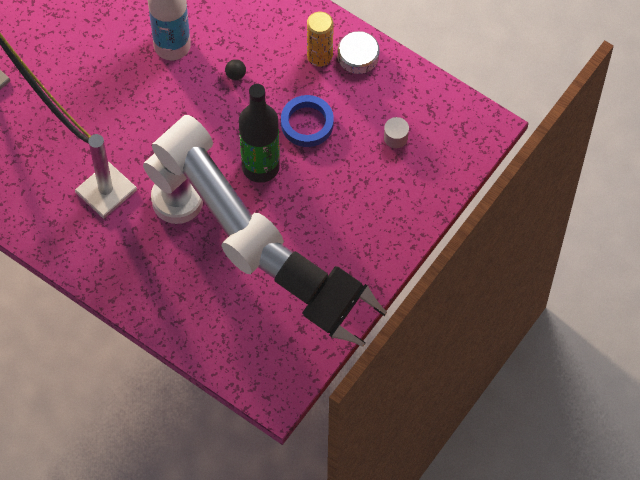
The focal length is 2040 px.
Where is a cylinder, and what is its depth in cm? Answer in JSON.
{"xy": [396, 132], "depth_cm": 405.8}
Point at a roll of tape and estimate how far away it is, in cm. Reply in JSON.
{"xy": [305, 103], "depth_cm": 411.3}
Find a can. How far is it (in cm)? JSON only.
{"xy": [358, 52], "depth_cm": 414.4}
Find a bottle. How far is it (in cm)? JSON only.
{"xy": [259, 138], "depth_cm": 388.8}
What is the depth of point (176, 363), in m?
3.89
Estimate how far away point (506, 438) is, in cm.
464.4
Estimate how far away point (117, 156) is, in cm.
407.8
